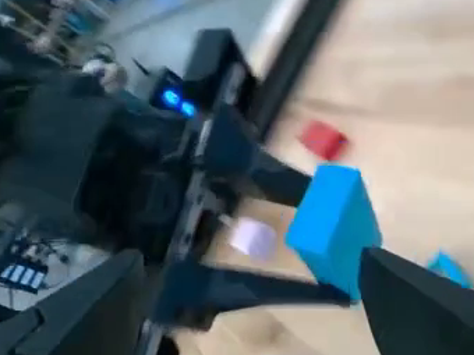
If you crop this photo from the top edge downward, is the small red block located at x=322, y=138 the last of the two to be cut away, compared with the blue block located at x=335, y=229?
no
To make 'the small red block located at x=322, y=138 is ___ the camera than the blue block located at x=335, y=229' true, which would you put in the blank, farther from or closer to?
farther from
